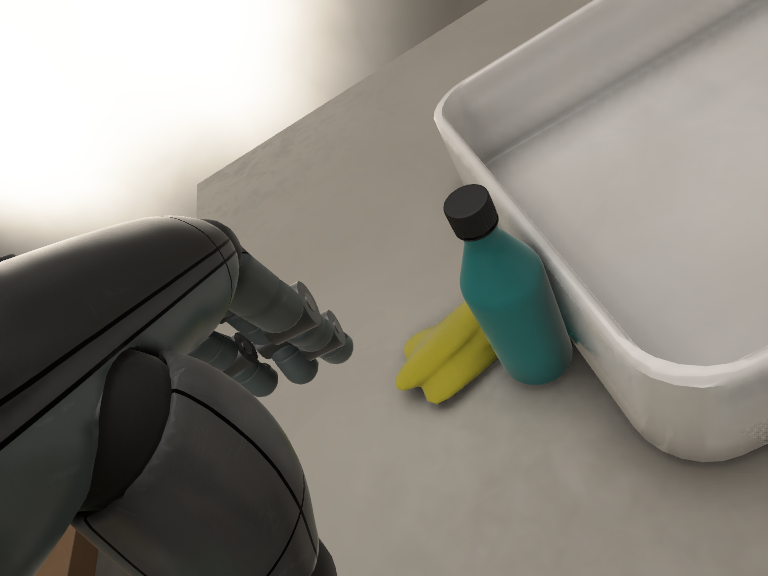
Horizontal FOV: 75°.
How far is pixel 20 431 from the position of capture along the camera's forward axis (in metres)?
0.061

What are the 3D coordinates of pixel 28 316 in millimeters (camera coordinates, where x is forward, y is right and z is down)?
(71, -50, 4)

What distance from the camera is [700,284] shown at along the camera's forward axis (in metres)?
0.430

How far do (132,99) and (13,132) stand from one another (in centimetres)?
48.9

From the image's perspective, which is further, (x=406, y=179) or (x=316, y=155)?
(x=316, y=155)

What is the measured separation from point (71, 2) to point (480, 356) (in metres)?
2.106

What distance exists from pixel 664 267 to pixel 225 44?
6.725 feet

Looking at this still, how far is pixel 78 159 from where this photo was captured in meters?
2.173

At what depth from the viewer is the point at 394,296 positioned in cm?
60.9

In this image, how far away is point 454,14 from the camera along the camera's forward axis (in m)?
2.182

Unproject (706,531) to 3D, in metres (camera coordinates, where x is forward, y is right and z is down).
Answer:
(0.344, 0.221, 0.166)

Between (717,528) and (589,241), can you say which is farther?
(589,241)

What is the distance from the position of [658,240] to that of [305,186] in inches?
22.15

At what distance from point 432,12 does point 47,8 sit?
1467 millimetres

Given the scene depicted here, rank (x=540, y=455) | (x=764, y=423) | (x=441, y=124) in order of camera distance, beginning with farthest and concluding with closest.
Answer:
1. (x=441, y=124)
2. (x=540, y=455)
3. (x=764, y=423)

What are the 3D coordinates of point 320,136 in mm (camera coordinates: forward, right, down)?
(941, -119, -283)

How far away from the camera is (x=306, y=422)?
1.818 feet

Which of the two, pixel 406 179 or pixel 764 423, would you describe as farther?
pixel 406 179

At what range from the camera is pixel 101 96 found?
2.036m

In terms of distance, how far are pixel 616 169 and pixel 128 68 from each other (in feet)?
6.761

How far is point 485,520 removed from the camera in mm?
412

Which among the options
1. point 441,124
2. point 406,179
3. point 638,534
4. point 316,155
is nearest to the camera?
point 638,534

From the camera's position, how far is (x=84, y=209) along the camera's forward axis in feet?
7.628
